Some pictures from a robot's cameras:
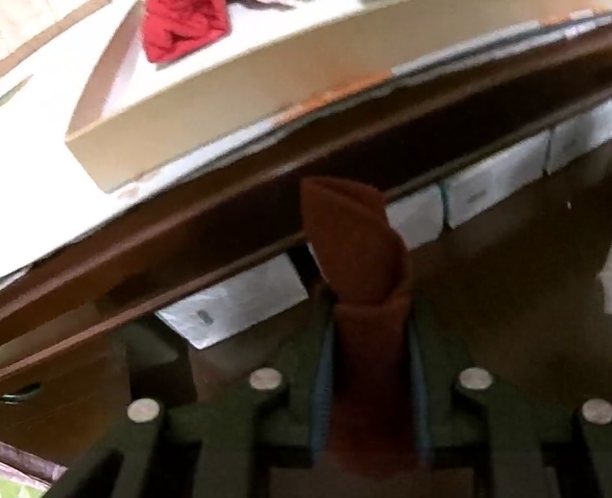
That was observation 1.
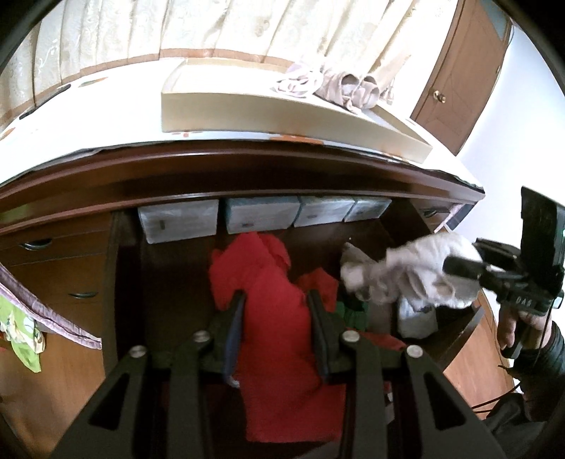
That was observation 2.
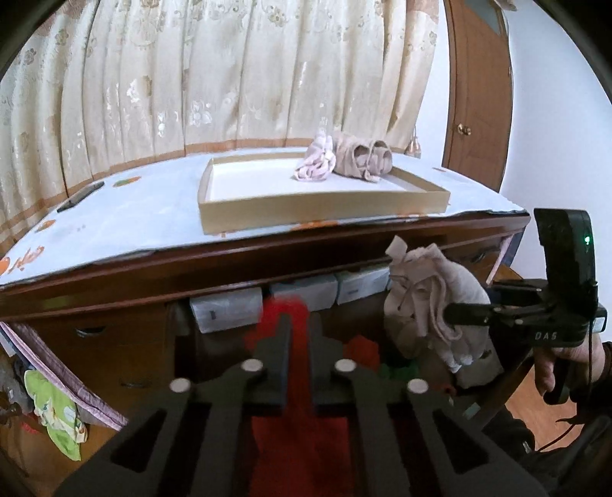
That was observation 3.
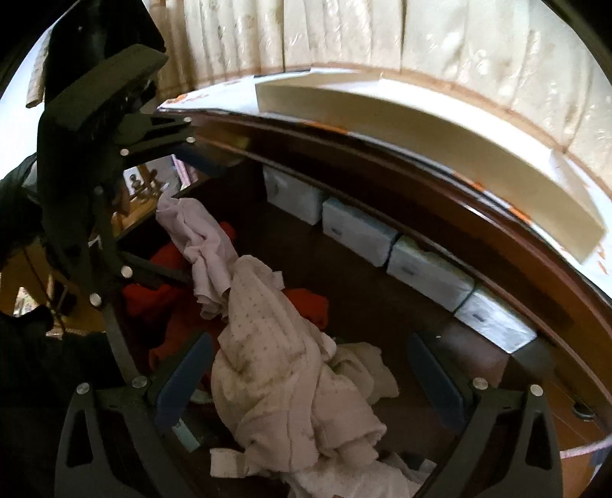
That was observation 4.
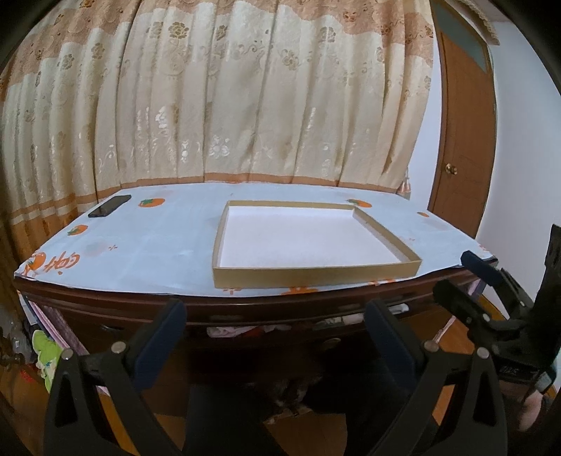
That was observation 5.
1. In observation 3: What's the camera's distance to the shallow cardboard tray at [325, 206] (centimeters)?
21.5 centimeters.
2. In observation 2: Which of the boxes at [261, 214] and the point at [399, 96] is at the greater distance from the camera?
The point at [399, 96].
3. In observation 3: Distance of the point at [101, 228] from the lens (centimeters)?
21.5 centimeters.
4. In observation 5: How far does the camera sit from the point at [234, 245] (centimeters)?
34.8 centimeters.
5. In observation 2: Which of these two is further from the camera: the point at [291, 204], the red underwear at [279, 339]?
The point at [291, 204].
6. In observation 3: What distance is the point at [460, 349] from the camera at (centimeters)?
17.0 centimeters.
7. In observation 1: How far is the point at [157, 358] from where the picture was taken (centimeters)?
23.9 centimeters.
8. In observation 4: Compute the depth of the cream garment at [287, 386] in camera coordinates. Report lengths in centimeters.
11.8 centimeters.
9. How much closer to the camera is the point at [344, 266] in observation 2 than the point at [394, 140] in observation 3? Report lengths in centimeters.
52.4 centimeters.
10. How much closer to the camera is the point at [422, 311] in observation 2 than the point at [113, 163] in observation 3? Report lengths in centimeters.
26.0 centimeters.
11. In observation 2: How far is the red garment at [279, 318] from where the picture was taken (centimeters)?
10.6 centimeters.
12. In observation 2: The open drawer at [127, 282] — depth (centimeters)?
16.2 centimeters.
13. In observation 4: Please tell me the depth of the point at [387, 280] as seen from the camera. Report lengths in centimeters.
27.6 centimeters.
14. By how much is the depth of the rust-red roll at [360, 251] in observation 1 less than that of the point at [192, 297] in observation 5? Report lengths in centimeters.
12.5 centimeters.
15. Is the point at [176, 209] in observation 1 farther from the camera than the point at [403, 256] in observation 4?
No.
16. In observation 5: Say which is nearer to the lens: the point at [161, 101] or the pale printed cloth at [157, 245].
The pale printed cloth at [157, 245].
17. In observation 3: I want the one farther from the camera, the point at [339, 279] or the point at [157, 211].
The point at [339, 279].
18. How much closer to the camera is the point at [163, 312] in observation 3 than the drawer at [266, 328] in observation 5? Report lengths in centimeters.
5.0 centimeters.
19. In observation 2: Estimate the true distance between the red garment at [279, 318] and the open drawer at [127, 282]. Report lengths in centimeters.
14.8 centimeters.
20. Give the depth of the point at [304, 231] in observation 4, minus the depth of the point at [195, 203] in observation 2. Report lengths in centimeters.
11.0 centimeters.
